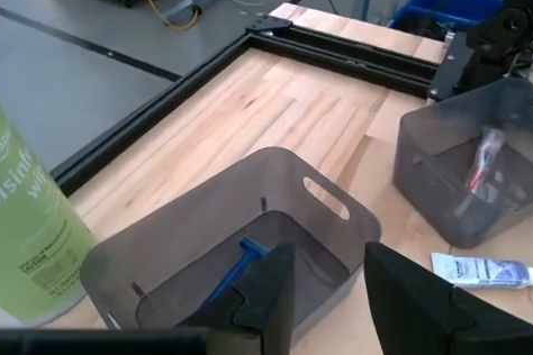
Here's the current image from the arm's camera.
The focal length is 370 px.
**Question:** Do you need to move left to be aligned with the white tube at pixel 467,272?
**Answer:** no

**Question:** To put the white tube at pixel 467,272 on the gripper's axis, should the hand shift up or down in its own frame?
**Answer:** down

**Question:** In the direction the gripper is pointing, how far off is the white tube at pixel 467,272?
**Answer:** 19.9 centimeters

